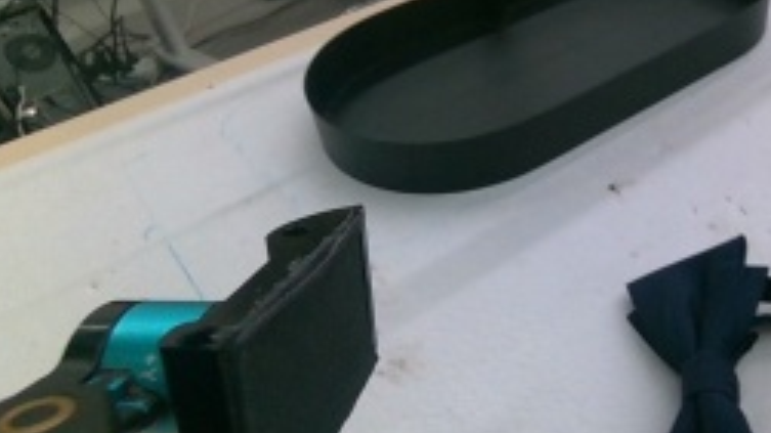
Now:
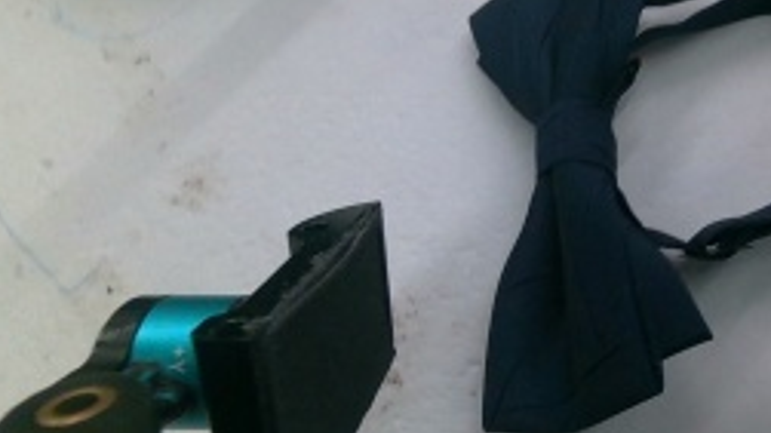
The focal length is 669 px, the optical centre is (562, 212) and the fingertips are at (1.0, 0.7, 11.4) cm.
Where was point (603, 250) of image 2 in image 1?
out of view
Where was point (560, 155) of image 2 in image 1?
[705, 385]
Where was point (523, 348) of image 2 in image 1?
out of view
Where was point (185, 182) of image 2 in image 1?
[391, 361]
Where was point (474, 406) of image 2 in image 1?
out of view
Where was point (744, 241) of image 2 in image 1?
out of view
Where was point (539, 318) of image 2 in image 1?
out of view
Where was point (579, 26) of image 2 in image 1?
[717, 303]
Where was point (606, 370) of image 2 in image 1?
out of view
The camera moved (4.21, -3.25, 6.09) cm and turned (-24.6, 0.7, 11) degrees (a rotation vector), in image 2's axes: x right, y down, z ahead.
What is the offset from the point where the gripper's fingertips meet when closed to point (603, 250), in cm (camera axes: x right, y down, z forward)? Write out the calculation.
Same point in image 1: out of view, so can't triangulate
Estimated depth: about 13.2 cm
Right of the camera = (x - centre x) * depth / focal length = (603 - 562) * 13.2 / 669 = 0.8 cm
Down from the camera = (y - centre y) * depth / focal length = (250 - 212) * 13.2 / 669 = 0.7 cm
From the fingertips = (right, down, depth) - fingertips = (0.8, 0.7, 13.2) - (1.0, 0.7, 11.4) = (-0.2, 0.0, 1.8) cm
Is that point where the fingertips would close? no
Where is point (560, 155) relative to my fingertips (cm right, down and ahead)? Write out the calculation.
Same point in image 1: (705, 385)
Lens distortion: small
Corrected for the turn = (705, 385) rotated by (24.6, -0.7, -11) degrees = (698, 65)
Disparity in x = 698 - 560 = 138 px
Pixels from centre = 698 - 562 = 136 px
Depth = (focal length * move right - pixels from centre * move ahead) / disparity = (669 * 4.21 - 136 * 6.09) / 138 = (2816.49 - 828.24) / 138 = 1988.25 / 138 = 14.4 cm
Right of the camera = (x - centre x) * depth / focal length = (560 - 562) * 14.4 / 669 = 0.0 cm
Down from the camera = (y - centre y) * depth / focal length = (155 - 212) * 14.4 / 669 = -1.2 cm
From the fingertips = (right, down, depth) - fingertips = (0.0, -1.2, 14.4) - (1.0, 0.7, 11.4) = (-1.0, -1.9, 3.0) cm
Is that point where the fingertips would close? no
